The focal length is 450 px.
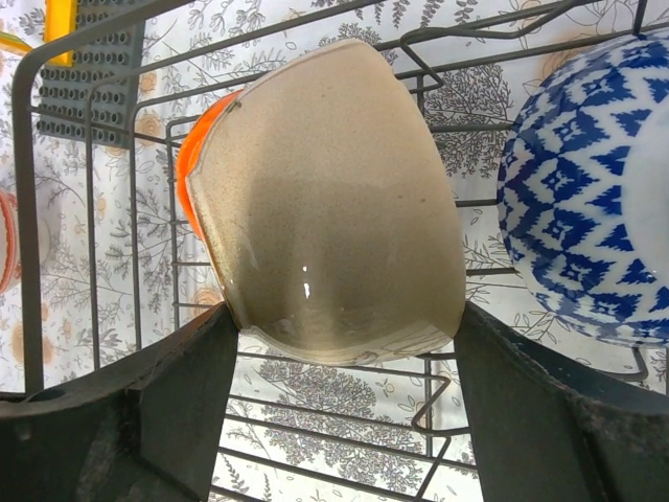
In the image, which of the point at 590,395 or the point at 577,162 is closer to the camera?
the point at 590,395

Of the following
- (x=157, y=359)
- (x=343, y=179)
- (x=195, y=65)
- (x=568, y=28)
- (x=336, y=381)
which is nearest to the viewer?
(x=157, y=359)

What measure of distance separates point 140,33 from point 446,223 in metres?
0.363

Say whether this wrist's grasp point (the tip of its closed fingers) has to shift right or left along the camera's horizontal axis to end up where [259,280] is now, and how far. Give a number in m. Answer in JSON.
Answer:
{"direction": "left", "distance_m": 0.025}

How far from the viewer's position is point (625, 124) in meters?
0.125

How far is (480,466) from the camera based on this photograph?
11.8 centimetres

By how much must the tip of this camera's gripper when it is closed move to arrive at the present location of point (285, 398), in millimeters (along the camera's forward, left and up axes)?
(166, 38, -83)

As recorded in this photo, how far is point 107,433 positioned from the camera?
70mm

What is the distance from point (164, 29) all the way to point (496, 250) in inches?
12.16

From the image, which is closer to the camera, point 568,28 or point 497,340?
point 497,340

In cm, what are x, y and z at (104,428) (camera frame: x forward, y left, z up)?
(6.9, 3.5, -2.7)

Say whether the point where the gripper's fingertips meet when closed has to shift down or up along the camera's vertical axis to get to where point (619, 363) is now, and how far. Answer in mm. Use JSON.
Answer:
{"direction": "down", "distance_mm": 35}

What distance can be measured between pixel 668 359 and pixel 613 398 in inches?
6.74

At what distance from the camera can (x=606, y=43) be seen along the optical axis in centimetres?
14.6

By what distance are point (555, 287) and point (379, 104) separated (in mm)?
89

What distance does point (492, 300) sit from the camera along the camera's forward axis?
244 mm

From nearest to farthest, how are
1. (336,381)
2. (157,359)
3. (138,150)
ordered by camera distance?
(157,359)
(336,381)
(138,150)

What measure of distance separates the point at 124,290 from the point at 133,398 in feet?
1.165

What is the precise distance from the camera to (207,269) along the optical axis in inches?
13.69

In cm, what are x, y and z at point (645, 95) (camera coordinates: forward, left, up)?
(12.3, -8.7, 4.4)

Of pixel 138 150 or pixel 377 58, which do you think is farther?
pixel 138 150

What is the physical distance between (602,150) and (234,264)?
0.111m

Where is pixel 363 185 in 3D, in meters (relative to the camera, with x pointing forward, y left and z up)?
(0.116, -0.007, 0.017)

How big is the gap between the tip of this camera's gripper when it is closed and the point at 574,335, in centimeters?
14.1

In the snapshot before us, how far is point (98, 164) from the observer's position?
1.352ft

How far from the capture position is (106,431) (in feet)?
0.227

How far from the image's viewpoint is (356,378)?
287 mm
